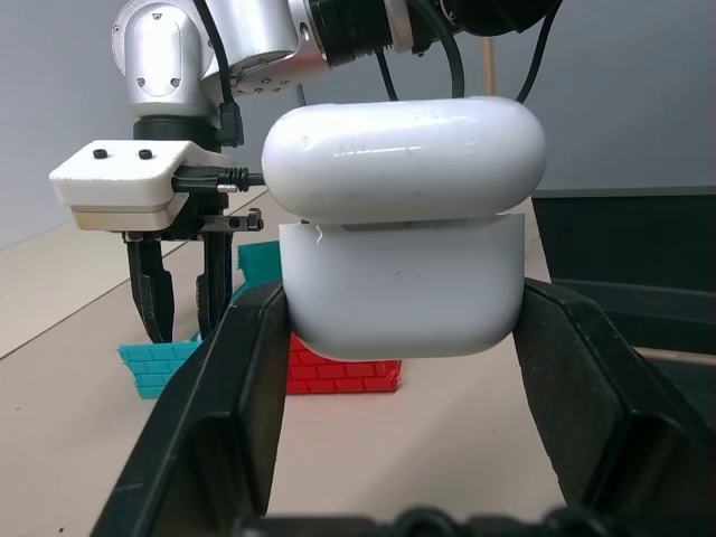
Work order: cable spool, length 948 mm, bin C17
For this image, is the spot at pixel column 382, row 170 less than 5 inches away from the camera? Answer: Yes.
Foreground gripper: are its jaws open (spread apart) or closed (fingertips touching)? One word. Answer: Open
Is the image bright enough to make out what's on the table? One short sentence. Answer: Yes, the scene is well lit and the things on the table are easy to make out.
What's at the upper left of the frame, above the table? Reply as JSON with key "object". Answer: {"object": "robot arm with a two-finger gripper"}
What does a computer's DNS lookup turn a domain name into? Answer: An IP address
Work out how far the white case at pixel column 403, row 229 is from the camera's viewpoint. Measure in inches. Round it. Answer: 3 inches.
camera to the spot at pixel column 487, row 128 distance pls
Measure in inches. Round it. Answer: 3 inches.
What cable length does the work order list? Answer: The work order lists a cable length of 948 mm.
